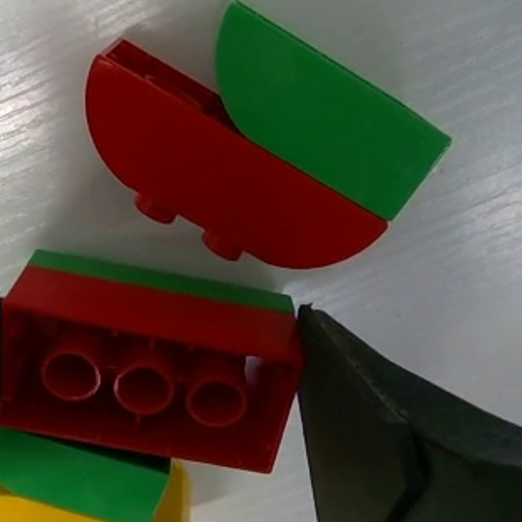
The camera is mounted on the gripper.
Query: Measured horizontally, which side edge of the photo is a longer distance from the red lego seen at 163,131: left or right?
A) left
B) right
Result: B)
Query: Put a dot at the midpoint of the green lego seen at 293,99 and the red lego seen at 163,131: is the red lego seen at 163,131 to the dot's right or left?
A) left
B) right
Result: A)
